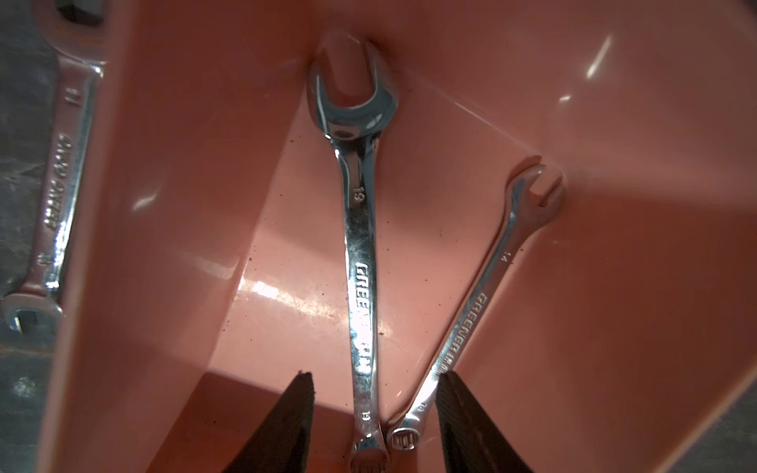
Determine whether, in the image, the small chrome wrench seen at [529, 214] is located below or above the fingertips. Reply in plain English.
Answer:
In the image, the small chrome wrench seen at [529, 214] is above the fingertips.
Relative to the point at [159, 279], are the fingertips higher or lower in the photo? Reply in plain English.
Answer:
The fingertips are lower in the photo.
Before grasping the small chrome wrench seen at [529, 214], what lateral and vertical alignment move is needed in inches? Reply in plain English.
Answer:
3.1 inches to the right and 1.4 inches up, then it's aligned.
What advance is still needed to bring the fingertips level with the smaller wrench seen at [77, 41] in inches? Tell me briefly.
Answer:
The smaller wrench seen at [77, 41]: 2.0 inches.
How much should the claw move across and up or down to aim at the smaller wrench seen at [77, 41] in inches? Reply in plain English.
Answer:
4.2 inches to the left and 4.1 inches up to line up with the smaller wrench seen at [77, 41].
